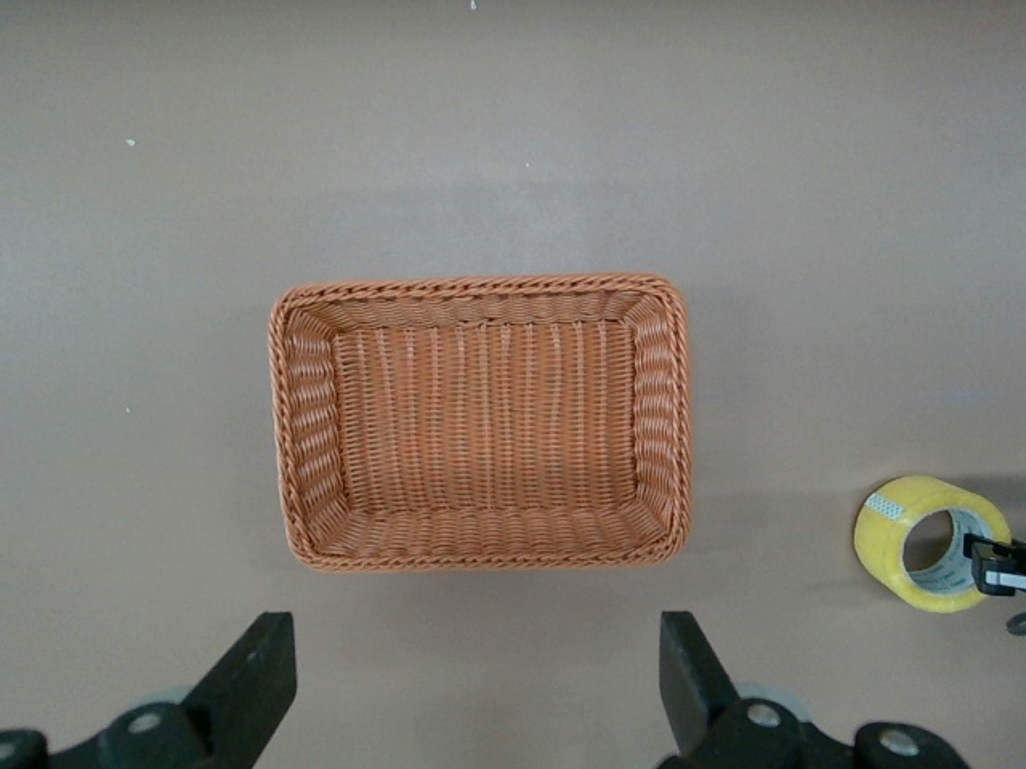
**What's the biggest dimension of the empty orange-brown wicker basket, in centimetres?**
about 34.2 centimetres

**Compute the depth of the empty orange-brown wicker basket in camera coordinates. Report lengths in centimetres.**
about 57.0 centimetres

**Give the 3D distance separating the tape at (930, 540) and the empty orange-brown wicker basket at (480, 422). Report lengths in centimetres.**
about 43.9 centimetres

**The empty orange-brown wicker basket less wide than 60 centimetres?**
yes

